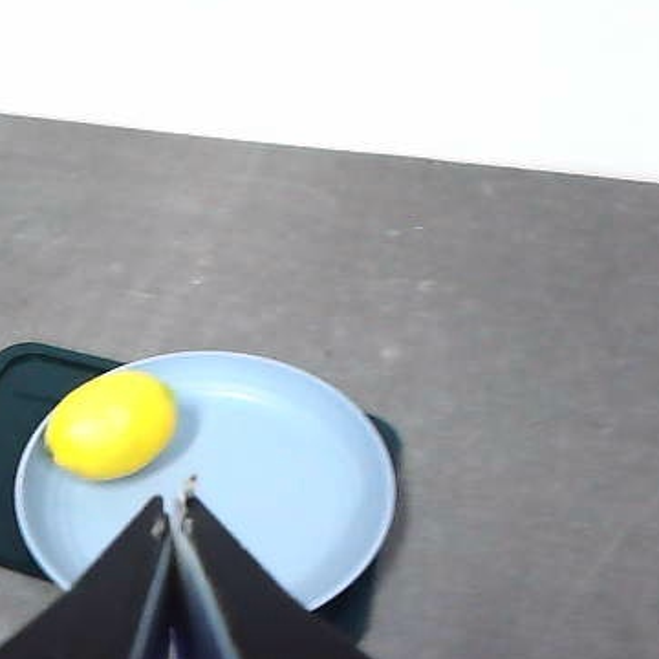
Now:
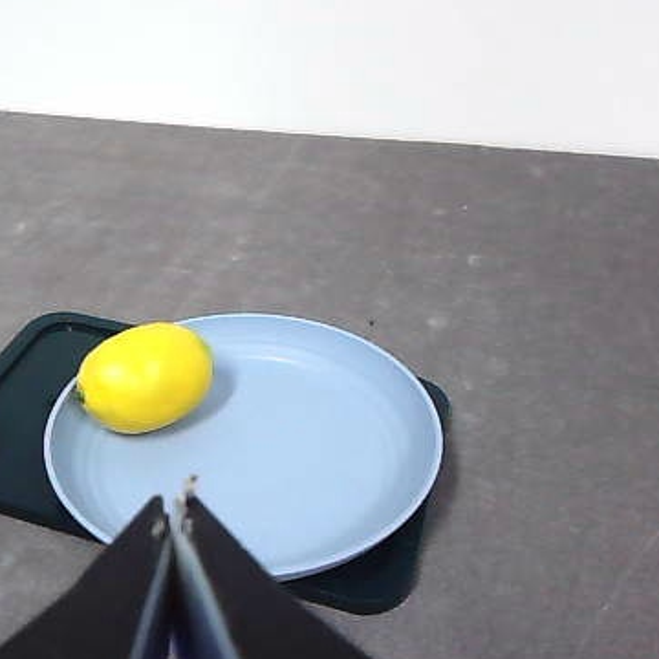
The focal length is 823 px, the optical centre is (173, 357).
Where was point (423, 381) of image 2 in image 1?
[376, 420]
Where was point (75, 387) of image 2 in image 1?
[44, 437]
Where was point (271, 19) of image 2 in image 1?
[232, 30]
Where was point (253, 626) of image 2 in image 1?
on the gripper
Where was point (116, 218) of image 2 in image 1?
[79, 235]
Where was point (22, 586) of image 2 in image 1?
out of view
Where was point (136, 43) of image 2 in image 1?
[97, 47]
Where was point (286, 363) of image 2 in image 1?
[247, 400]
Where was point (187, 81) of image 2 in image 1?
[148, 87]
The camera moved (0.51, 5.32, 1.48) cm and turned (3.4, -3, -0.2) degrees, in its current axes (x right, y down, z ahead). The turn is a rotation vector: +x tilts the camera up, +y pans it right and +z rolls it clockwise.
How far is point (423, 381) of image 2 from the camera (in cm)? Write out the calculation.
Same point in image 1: (376, 420)
Lens distortion: small
Corrected for the turn = (376, 420) rotated by (-3.4, 3, 0.2) degrees = (424, 472)
Disparity in y = 472 − 381 = 91 px
Pixels from centre = 472 − 357 = 115 px
Depth = (focal length × move down − pixels from centre × move ahead) ÷ disparity = (823 × 5.32 − 115 × 1.48) ÷ 91 = (4378.36 − 170.2) ÷ 91 = 4208.16 ÷ 91 = 46.2 cm
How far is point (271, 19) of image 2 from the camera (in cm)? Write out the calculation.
Same point in image 1: (232, 30)
Lens distortion: small
Corrected for the turn = (232, 30) rotated by (-3.4, 3, 0.2) degrees = (275, 84)
Disparity in y = 84 − 19 = 65 px
Pixels from centre = 84 − 357 = -273 px
Depth = (focal length × move down − pixels from centre × move ahead) ÷ disparity = (823 × 5.32 − (-273) × 1.48) ÷ 65 = (4378.36 − (-404.04)) ÷ 65 = 4782.4 ÷ 65 = 73.6 cm
